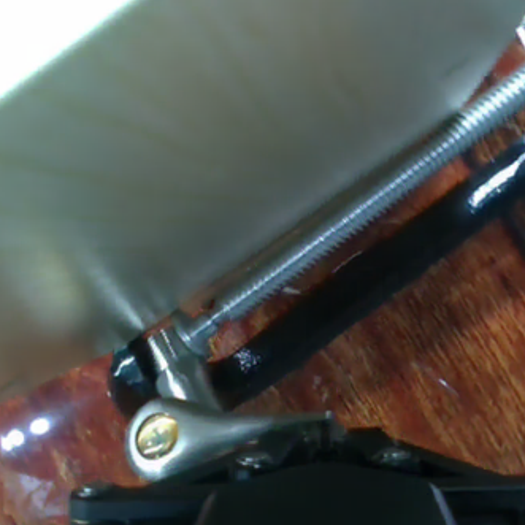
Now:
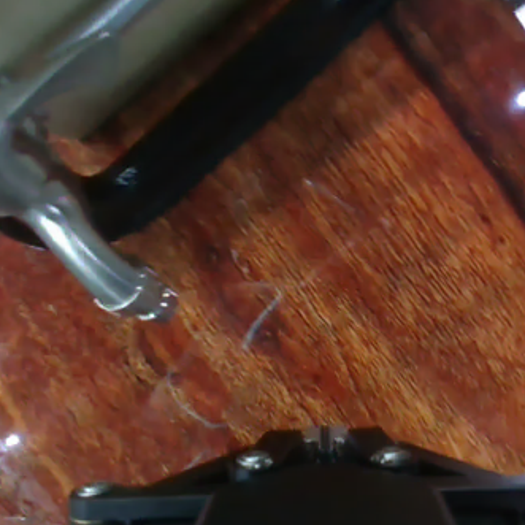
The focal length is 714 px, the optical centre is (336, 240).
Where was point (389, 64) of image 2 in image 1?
[504, 258]
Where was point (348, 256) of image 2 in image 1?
[448, 440]
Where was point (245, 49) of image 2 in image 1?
[375, 252]
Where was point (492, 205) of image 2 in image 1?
out of view
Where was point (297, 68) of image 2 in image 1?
[419, 265]
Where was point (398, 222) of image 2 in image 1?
[501, 413]
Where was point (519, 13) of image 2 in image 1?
out of view
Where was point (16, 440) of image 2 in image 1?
out of view
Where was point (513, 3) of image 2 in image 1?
out of view
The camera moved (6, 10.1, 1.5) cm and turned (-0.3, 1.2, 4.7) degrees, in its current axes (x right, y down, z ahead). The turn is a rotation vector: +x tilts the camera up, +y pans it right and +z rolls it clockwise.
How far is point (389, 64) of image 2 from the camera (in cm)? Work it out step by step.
In image 1: (504, 258)
Lens distortion: small
Without the rotation = (504, 258) rotated by (0.3, -1.2, -4.7) degrees = (489, 241)
Disparity in y = 241 - 64 = 177 px
Pixels from centre = 241 - 240 = 1 px
Depth = (focal length * move down - pixels from centre * move ahead) / disparity = (714 * 10.1 - 1 * 1.5) / 177 = (7211.4 - 1.5) / 177 = 7209.9 / 177 = 40.7 cm
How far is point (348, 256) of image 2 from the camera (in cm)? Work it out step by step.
In image 1: (448, 440)
Lens distortion: small
Without the rotation = (448, 440) rotated by (0.3, -1.2, -4.7) degrees = (448, 426)
Disparity in y = 426 - 256 = 170 px
Pixels from centre = 426 - 240 = 186 px
Depth = (focal length * move down - pixels from centre * move ahead) / disparity = (714 * 10.1 - 186 * 1.5) / 170 = (7211.4 - 279) / 170 = 6932.4 / 170 = 40.8 cm
